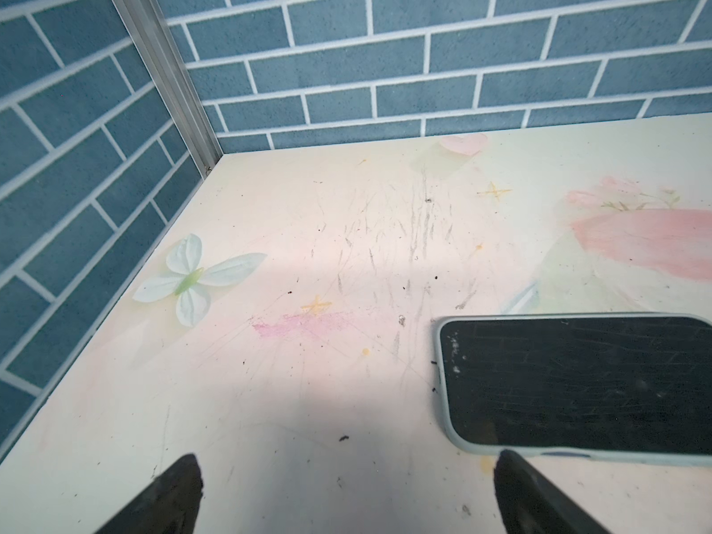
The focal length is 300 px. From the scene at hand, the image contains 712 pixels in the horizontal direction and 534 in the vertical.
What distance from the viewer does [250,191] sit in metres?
0.356

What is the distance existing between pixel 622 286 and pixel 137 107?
520mm

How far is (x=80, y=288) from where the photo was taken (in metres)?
0.294

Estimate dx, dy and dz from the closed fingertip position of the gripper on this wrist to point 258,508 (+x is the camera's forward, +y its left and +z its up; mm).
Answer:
(55, 47, -59)

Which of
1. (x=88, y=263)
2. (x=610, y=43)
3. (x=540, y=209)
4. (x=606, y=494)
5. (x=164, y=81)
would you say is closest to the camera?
(x=606, y=494)

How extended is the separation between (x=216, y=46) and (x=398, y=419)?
43.6 cm

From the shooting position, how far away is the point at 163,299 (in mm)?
256

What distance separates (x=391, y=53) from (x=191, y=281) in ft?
1.053

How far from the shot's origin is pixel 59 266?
0.279 metres

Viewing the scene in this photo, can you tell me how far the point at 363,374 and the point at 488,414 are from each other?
0.073 metres

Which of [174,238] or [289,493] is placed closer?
[289,493]

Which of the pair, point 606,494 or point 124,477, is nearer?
point 606,494

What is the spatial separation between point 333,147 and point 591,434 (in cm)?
36.5

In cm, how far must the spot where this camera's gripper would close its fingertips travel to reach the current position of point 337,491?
7.6

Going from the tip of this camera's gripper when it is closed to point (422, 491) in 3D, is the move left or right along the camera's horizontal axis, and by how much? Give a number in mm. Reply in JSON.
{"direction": "right", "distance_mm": 37}

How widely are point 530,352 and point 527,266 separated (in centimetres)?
7.8

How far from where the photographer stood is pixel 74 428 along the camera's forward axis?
187 mm

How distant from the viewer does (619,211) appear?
0.260 meters

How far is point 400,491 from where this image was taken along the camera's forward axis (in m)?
0.143

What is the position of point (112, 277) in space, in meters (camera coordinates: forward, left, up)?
(0.330, 0.276, -0.012)

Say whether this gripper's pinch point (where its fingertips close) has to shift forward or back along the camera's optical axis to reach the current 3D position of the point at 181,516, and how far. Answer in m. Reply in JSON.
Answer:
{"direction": "back", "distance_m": 0.017}

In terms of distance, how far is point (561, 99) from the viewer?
37.7cm

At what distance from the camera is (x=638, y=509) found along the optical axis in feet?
0.426

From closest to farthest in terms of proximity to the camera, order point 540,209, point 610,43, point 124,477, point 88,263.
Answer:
point 124,477
point 540,209
point 88,263
point 610,43

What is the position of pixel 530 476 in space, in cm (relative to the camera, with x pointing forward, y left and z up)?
(7.6, -4.6, -5.1)

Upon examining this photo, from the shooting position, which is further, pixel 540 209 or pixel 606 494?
pixel 540 209

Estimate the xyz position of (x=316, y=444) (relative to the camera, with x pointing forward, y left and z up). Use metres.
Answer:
(0.162, 0.022, -0.095)
